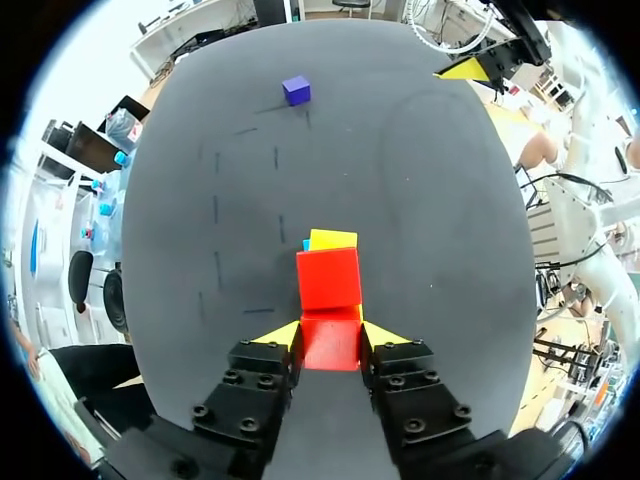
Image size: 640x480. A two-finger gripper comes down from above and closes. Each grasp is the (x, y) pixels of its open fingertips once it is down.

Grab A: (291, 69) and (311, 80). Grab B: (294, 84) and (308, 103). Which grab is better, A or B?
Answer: B

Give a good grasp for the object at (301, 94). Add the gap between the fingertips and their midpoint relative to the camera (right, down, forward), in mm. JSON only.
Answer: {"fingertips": [[279, 101], [313, 89]], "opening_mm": 53, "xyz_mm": [-48, -216, 246]}

